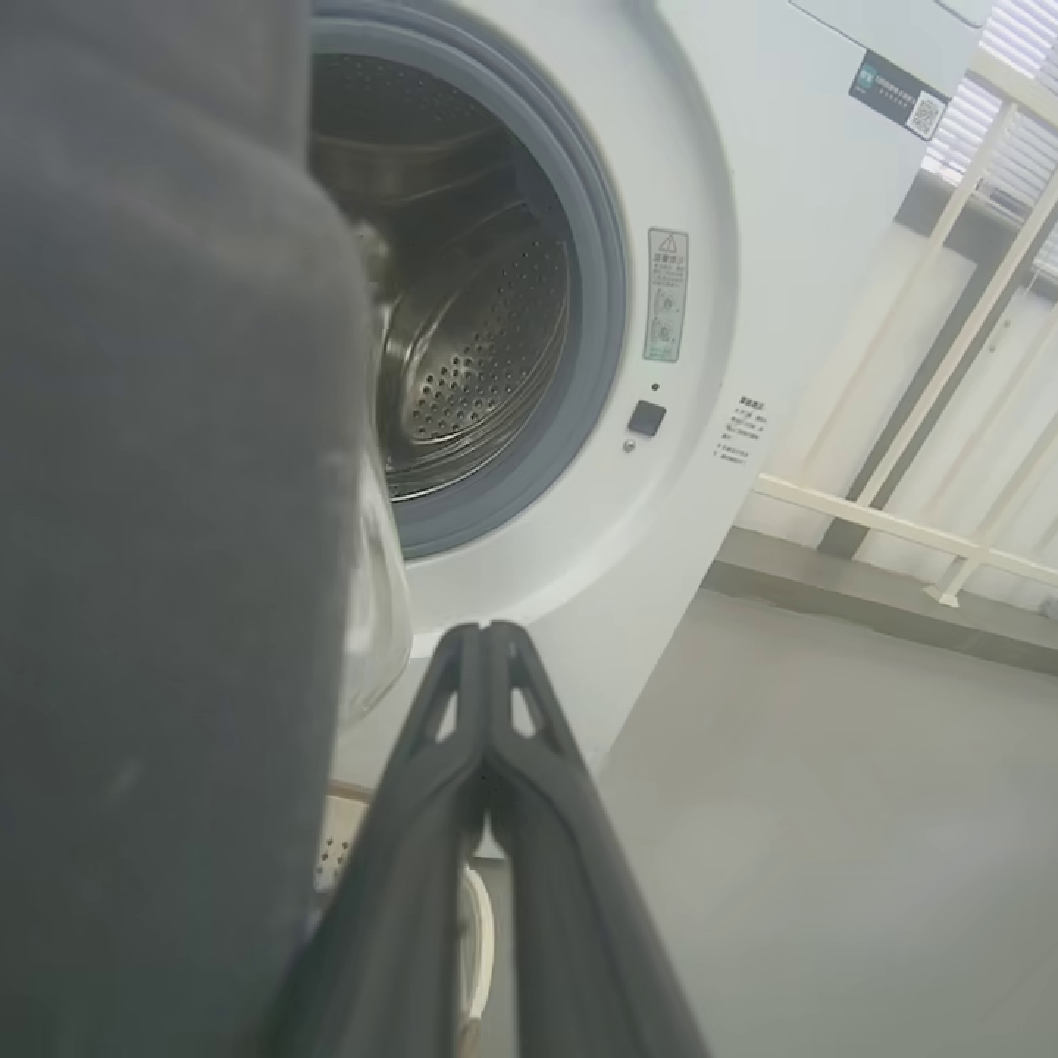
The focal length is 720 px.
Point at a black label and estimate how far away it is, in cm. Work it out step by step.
Position in the image: (900, 96)
Edges: (857, 72), (939, 121)
Size in the image = √((939 − 857)² + (121 − 72)²) = 96 px
Actual size ≈ 5.1 cm
Depth = focal length × actual size ÷ size in the image = 720 × 5.1 ÷ 96 = 38.2 cm
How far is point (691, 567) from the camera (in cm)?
52.1
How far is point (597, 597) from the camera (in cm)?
53.3
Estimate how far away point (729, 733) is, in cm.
89.7
